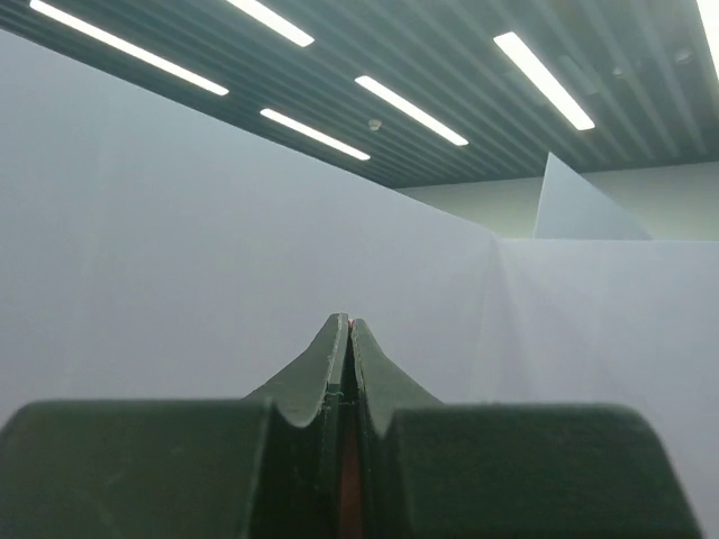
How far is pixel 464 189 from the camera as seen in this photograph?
4915 mm

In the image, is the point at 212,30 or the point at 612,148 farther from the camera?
the point at 612,148

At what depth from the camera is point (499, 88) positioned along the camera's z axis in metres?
3.415

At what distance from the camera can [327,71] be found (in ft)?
11.872

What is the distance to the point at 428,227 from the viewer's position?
888mm

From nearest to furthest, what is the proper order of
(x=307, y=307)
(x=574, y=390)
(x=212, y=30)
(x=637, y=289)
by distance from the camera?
(x=307, y=307), (x=637, y=289), (x=574, y=390), (x=212, y=30)

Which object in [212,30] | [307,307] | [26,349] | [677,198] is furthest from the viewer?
[677,198]

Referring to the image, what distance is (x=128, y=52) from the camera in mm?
3751

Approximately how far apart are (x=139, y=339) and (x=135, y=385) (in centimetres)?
5.9

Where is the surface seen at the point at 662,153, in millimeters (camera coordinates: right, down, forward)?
(2701, -1043, 3772)

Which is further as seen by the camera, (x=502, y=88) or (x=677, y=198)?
(x=677, y=198)

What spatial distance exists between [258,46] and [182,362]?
3500 millimetres

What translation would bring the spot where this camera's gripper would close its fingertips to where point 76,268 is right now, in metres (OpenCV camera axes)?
(-0.317, -0.023, 0.358)

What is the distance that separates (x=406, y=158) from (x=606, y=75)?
6.809 feet

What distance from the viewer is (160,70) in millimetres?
3965

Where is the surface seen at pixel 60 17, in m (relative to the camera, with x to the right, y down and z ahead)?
(-2.297, -2.026, 3.443)

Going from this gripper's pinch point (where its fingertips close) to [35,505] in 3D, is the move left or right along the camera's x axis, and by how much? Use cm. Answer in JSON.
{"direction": "left", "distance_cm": 2.0}

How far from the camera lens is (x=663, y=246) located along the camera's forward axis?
0.760 meters

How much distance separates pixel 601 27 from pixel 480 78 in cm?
85.8

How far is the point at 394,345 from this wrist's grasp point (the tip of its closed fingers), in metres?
0.718

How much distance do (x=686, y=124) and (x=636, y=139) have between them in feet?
1.189

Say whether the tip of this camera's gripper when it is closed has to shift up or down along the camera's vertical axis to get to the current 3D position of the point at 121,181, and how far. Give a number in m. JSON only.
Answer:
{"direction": "up", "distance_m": 0.130}

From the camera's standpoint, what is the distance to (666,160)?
3848 millimetres

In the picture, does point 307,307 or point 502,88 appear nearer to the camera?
point 307,307

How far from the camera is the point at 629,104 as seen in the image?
3.294 meters

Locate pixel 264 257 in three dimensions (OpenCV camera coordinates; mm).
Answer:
(-129, -24, 661)

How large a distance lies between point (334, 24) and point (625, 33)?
188.5cm
